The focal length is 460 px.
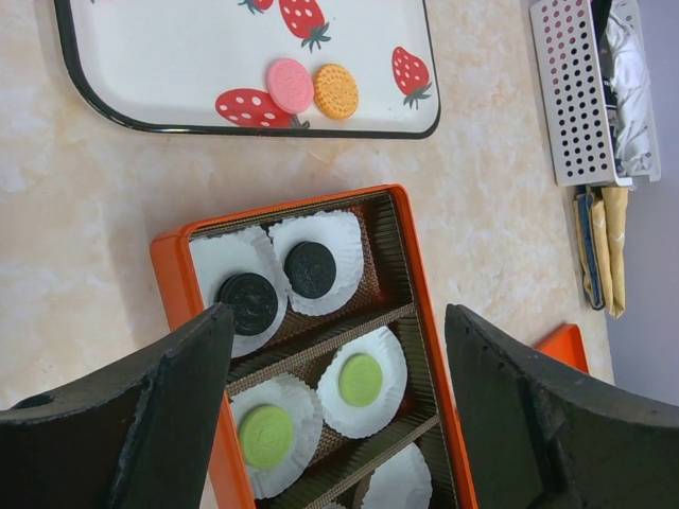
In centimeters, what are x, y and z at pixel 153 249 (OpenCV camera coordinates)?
(-12.3, -0.3, 30.2)

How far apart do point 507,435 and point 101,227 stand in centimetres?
27.5

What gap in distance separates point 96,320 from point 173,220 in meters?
0.083

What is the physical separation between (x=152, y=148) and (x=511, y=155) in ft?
1.535

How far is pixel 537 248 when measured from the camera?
24.97 inches

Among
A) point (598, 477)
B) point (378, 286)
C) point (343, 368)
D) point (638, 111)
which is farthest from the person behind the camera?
point (638, 111)

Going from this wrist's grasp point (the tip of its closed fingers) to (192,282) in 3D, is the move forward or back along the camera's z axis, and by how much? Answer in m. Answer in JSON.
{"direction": "forward", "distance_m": 0.122}

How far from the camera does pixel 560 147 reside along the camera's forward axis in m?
0.669

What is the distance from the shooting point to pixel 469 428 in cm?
12.2

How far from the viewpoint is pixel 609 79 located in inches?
25.00

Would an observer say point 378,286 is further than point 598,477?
Yes

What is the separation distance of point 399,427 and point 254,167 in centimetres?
25.3

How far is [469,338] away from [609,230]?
2.166 feet

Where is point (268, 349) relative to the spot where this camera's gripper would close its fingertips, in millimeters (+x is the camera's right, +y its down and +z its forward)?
(-52, 51, 191)

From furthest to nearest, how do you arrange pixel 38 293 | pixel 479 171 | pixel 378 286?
pixel 479 171, pixel 378 286, pixel 38 293

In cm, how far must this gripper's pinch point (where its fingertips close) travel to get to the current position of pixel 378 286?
27.6

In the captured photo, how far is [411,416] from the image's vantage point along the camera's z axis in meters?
0.412

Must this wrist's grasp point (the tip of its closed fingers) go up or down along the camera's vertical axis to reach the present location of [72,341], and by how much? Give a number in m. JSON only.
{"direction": "down", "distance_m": 0.034}

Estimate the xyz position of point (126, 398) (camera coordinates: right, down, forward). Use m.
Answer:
(-0.036, 0.024, 0.077)

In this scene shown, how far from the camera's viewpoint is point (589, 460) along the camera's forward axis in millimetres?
64

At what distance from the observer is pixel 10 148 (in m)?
0.263

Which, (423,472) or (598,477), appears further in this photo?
(423,472)

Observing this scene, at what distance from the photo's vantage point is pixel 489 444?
4.19 inches

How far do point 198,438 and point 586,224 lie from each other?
27.91 inches

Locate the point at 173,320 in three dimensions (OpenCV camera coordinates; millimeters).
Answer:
(-109, 44, 300)

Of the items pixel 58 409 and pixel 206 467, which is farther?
pixel 206 467

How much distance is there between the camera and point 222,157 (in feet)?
1.137
